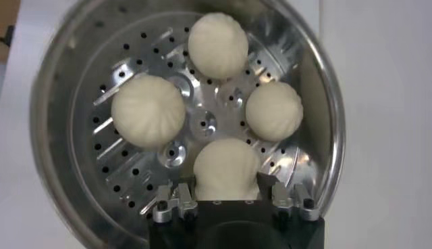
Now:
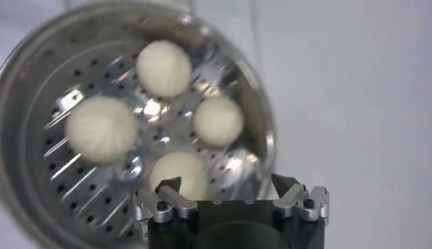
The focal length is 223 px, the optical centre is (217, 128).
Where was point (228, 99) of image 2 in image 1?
[287, 86]
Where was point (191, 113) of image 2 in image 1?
[244, 99]
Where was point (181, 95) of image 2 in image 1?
[235, 77]
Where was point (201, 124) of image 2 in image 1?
[254, 112]
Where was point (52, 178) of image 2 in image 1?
[97, 159]
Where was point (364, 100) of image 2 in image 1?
out of view
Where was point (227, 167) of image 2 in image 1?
[277, 164]
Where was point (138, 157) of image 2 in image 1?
[183, 145]
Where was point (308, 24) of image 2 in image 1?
out of view
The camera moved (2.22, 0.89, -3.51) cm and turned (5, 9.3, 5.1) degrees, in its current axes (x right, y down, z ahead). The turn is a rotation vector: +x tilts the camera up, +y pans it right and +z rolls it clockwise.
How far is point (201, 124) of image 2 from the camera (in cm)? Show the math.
Same point in image 1: (254, 112)
Lens distortion: small
Without the rotation = (254, 112) rotated by (-5, -9.3, -5.1) degrees = (217, 130)
Shift in x = 217 - 201 = 16 px
Pixels from centre = 217 - 217 = 0 px
Depth = (focal length * move right - pixels from centre * move ahead) / shift = (223 * 2.22 - 0 * (-3.51)) / 16 = (495.06 - 0) / 16 = 495.06 / 16 = 30.9 cm
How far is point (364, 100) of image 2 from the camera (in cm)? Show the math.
Same point in image 1: out of view, so can't triangulate
Estimated depth ≈ 40.9 cm
